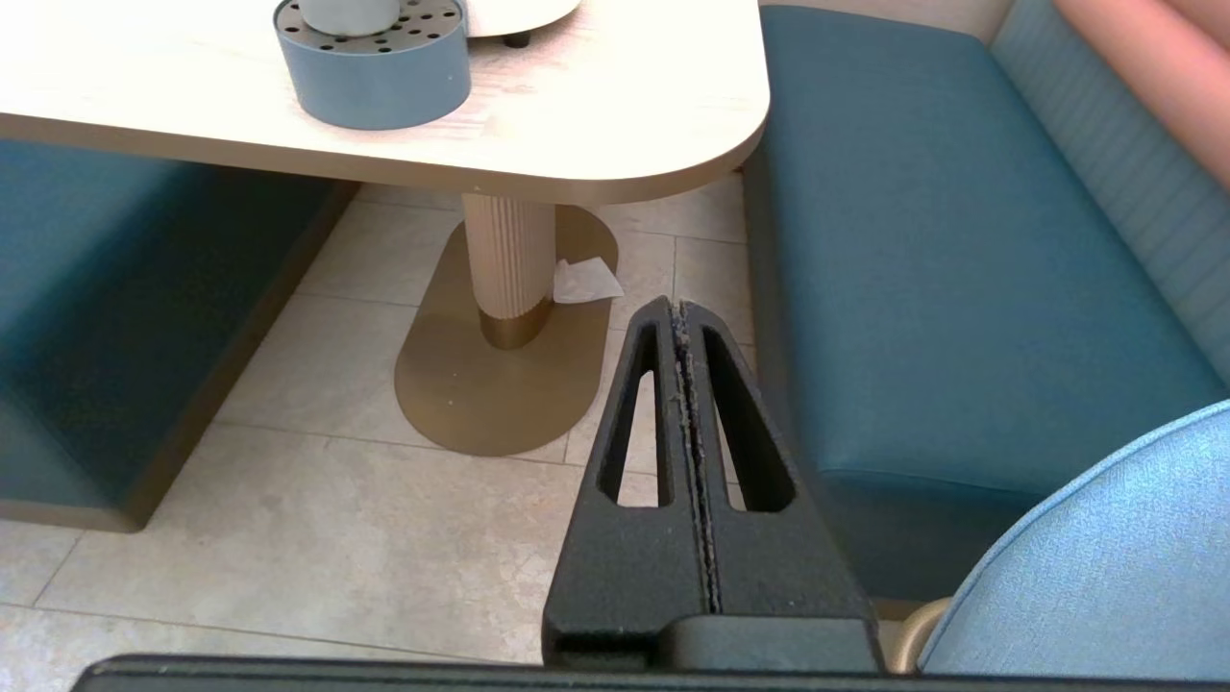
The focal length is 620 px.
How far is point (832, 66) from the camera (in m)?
1.147
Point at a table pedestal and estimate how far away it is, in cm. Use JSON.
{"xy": [497, 373], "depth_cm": 114.7}
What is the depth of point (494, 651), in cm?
86.0
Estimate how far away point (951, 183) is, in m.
0.916
